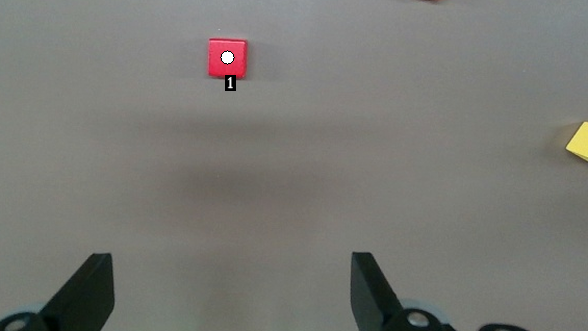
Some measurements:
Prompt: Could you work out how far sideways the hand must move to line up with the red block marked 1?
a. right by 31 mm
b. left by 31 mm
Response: b

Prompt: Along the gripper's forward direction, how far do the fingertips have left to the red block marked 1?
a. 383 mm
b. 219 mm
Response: a

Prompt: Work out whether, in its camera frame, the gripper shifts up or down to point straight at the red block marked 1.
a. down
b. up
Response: b

